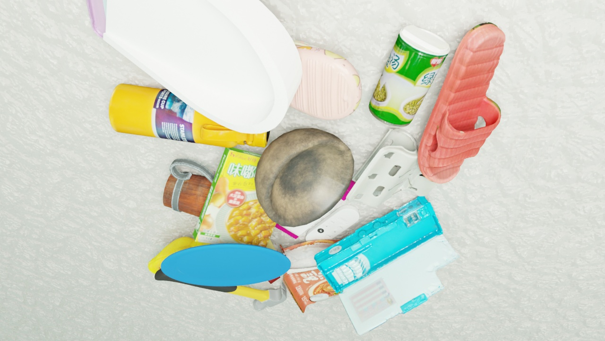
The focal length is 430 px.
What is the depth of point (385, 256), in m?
0.738
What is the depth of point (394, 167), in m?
0.651
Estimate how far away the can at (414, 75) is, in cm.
58.1
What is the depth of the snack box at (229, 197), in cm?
73.0
